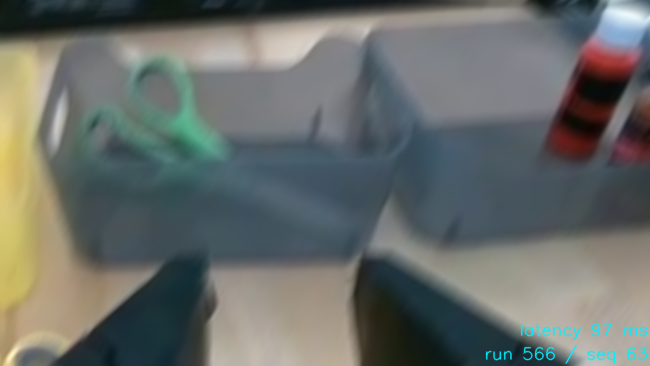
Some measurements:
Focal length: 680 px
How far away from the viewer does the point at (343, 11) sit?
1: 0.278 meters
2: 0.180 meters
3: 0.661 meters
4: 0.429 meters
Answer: 3
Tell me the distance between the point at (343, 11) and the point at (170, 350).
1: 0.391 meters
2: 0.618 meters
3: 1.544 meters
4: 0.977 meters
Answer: 2
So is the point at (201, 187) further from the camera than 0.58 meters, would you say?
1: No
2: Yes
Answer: 1
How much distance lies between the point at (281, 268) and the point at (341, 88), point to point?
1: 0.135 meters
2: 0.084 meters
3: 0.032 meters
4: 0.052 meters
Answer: 1
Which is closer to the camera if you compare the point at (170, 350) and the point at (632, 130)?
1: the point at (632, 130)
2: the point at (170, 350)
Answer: 2
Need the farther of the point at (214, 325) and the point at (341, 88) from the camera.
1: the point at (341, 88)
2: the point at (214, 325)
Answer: 1
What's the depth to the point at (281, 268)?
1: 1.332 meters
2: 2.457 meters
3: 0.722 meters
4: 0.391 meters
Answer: 4
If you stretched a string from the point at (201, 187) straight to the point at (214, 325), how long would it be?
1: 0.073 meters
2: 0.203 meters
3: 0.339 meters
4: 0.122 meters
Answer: 1
